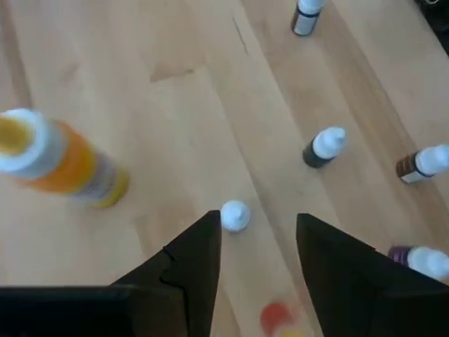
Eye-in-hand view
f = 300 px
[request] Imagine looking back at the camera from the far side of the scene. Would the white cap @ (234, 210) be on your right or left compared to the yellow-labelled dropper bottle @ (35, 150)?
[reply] left
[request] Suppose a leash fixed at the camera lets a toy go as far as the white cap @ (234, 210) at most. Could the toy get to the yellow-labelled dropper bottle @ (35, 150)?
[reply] yes
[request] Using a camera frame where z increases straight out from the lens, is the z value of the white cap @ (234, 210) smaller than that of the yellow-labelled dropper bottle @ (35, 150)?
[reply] no
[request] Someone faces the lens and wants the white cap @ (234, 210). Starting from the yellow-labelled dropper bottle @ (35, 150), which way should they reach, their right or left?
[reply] left
